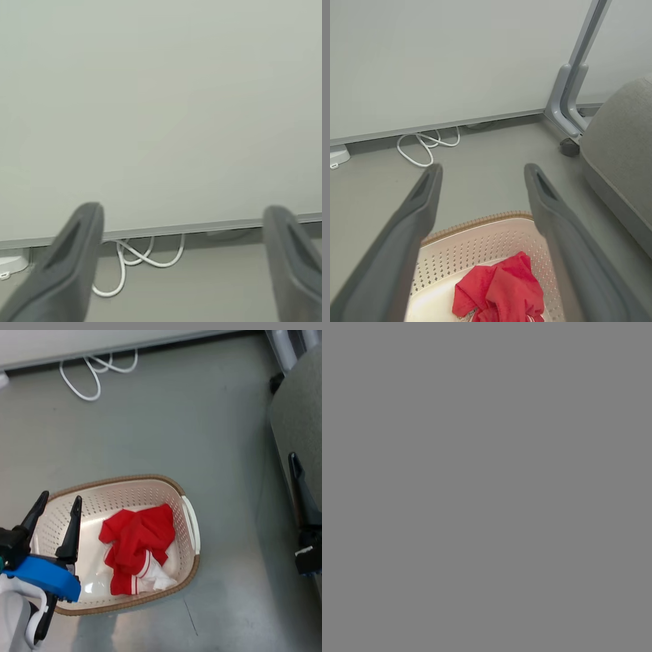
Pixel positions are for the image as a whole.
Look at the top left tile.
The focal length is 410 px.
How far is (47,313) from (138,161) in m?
0.600

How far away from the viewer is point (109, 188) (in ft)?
2.323

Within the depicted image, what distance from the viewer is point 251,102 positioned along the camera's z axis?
1.973ft

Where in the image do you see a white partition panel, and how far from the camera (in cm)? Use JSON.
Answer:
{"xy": [73, 67], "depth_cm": 60.2}

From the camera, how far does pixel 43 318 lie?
0.072 meters

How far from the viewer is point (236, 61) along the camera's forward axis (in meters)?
0.574

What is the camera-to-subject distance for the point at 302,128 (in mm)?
615

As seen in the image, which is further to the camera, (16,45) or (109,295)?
(109,295)

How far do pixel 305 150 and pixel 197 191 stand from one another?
188mm

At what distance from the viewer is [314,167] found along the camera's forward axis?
0.649m

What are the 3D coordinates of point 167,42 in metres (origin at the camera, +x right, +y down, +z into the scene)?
(0.009, -0.160, 0.570)

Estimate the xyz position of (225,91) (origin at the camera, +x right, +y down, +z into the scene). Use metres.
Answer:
(0.094, -0.099, 0.597)

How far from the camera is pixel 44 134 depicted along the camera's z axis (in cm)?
66.4

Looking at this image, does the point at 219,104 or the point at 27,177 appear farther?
the point at 27,177

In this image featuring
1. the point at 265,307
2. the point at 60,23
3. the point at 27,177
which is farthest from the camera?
the point at 27,177

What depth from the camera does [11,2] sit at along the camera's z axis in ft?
1.849

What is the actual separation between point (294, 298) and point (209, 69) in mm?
530

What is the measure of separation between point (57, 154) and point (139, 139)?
141 millimetres
